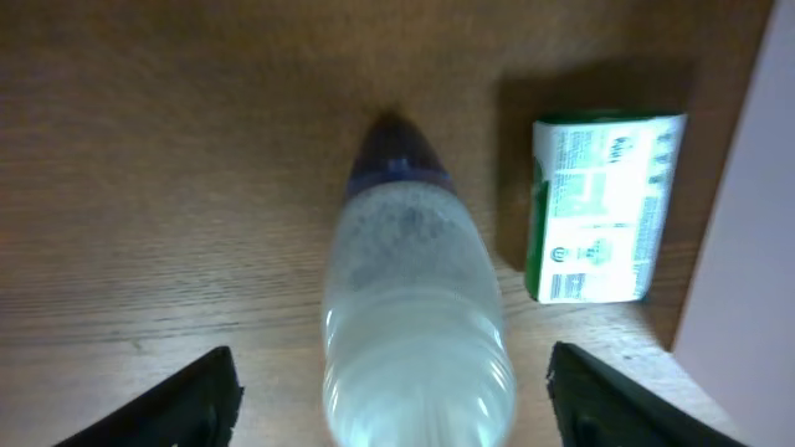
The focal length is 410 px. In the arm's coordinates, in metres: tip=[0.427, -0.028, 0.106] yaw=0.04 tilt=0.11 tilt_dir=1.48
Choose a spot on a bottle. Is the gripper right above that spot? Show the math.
Bottle: at (416, 298)
Where the gripper would land: (395, 367)
Offset right in the picture ≈ 0.005 m
Offset up in the picture ≈ 0.018 m
Picture right, in the arm's axes = (cos(yaw), sin(yaw)) = (cos(0.04), sin(0.04)) = (0.999, 0.040)
Picture up, in the arm's axes = (-sin(yaw), cos(yaw)) = (-0.040, 0.999)
Move = offset right × picture right + offset up × picture up = 0.005 × (0.999, 0.040) + 0.018 × (-0.040, 0.999) = (0.004, 0.018) m
New position = tip + move = (0.427, -0.028) + (0.004, 0.018) = (0.431, -0.010) m
Length of the move = √(0.004² + 0.018²) = 0.018 m
Lined up (within 0.02 m)? 0.018 < 0.02, so yes
